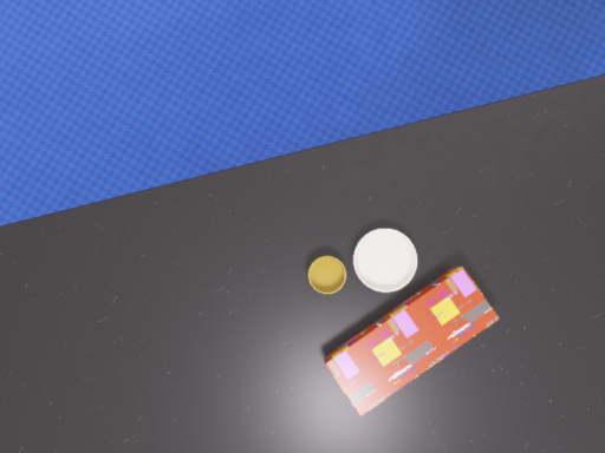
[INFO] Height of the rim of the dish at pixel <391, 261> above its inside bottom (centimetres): 1.6 cm
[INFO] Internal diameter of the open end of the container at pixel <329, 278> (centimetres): 5.0 cm
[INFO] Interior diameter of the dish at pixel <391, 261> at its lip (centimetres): 8.5 cm
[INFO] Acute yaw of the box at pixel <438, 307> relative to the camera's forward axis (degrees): 57 degrees
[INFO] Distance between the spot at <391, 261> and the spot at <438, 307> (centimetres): 9.3 cm
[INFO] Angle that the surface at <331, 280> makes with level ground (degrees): 0 degrees
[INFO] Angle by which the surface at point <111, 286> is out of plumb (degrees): 90 degrees
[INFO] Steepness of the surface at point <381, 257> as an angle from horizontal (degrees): 0 degrees
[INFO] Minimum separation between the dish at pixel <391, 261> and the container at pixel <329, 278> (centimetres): 1.4 cm
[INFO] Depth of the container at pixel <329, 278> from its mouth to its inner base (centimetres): 1.9 cm
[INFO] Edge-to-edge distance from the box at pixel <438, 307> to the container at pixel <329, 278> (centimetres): 6.9 cm
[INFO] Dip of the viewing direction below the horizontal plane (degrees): 85 degrees
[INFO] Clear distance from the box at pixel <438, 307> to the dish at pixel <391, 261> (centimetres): 2.1 cm
